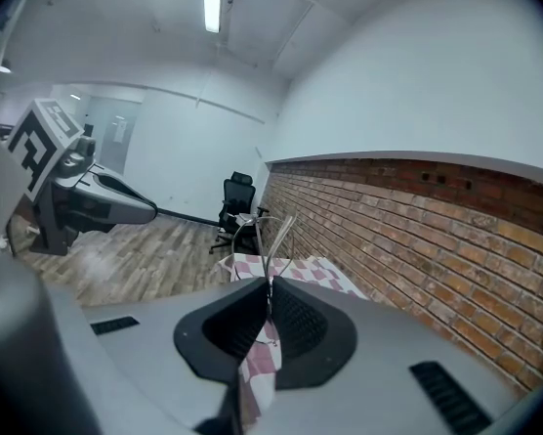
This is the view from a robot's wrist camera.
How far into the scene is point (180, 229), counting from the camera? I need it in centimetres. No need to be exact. 220 cm
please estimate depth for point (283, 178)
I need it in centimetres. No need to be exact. 195 cm
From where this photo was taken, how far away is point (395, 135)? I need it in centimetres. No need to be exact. 48 cm
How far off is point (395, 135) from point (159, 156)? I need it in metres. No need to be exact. 3.08 m
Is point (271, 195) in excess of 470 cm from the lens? no
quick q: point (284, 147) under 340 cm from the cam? yes
